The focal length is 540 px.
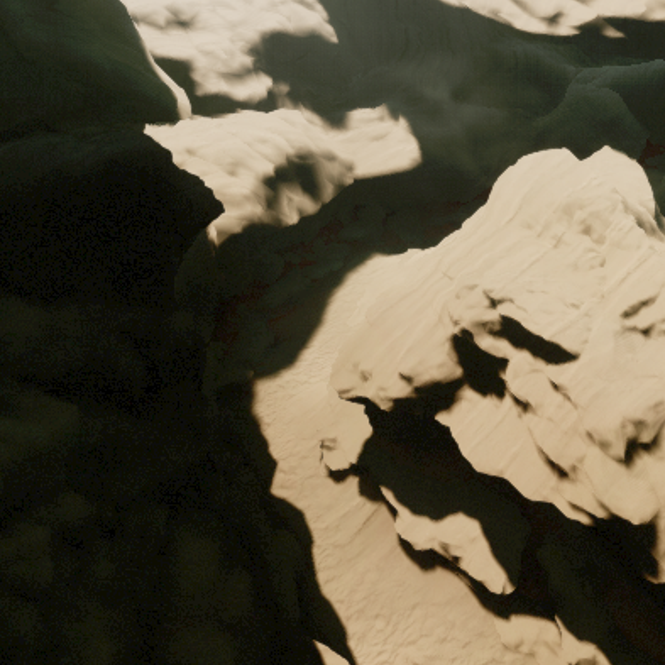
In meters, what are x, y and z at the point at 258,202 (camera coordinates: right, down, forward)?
(-3.49, -6.50, 26.89)

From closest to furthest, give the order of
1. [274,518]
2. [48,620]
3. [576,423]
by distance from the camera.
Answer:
[48,620]
[576,423]
[274,518]

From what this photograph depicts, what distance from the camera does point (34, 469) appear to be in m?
10.7

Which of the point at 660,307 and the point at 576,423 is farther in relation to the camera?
the point at 660,307

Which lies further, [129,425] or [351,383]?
[351,383]

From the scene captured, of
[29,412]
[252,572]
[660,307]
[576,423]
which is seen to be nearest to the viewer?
[29,412]

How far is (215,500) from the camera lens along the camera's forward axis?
13.6m

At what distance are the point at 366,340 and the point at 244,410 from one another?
21.1 feet

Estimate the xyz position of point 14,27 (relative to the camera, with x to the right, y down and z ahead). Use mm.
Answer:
(-9705, -9526, 17560)

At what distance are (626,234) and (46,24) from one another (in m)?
21.5

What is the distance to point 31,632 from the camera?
8128mm

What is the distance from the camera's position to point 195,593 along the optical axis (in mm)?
11102

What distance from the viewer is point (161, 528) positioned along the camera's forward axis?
11793 millimetres

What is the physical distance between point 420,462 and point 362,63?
33.7m

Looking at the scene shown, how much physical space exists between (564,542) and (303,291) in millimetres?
17480

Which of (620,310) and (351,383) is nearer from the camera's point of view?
(620,310)

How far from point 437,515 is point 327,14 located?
35509mm

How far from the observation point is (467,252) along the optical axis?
19.9 metres

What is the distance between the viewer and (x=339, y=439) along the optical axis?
65.4 feet

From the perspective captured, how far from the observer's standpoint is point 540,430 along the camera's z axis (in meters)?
15.0

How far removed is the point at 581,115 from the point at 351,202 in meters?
21.6

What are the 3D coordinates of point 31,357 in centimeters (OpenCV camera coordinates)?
(-655, 47, 1320)

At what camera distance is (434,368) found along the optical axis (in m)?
17.5
